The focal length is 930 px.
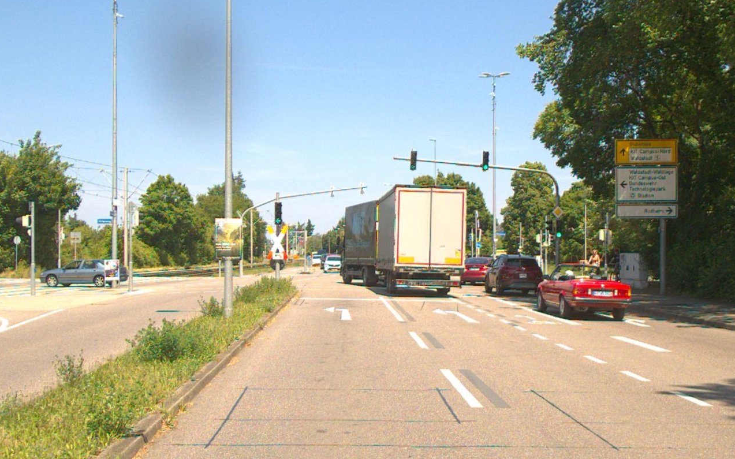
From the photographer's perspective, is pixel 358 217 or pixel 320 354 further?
pixel 358 217

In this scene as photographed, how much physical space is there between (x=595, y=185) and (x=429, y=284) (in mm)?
11907

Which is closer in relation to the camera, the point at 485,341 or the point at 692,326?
the point at 485,341

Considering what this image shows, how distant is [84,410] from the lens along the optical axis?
7.98m

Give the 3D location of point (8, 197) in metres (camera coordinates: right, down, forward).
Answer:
(-26.31, -2.21, 68.35)

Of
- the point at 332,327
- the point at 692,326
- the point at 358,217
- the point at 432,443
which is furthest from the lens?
the point at 358,217

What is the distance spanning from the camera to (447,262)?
107 ft

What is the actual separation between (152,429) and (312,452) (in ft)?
4.81

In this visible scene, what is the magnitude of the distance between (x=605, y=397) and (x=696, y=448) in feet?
8.63

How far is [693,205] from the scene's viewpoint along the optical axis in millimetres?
36194

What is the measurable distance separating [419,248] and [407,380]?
69.6 ft

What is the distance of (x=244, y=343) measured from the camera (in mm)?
14854

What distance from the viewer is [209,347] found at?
41.5ft

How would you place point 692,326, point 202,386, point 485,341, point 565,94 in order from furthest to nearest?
point 565,94 → point 692,326 → point 485,341 → point 202,386

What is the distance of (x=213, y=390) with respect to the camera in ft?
34.2

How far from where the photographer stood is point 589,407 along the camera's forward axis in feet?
31.6

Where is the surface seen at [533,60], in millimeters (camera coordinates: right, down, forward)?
(5656, -5483, 31953)

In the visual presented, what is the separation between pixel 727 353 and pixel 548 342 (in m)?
3.09

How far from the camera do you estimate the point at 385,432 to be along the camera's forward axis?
8.15m

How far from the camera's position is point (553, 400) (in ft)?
32.7

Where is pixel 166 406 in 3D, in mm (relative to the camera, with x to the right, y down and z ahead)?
(-1820, 1532, 8400)

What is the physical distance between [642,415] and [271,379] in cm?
452

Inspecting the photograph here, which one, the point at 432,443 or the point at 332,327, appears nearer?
the point at 432,443
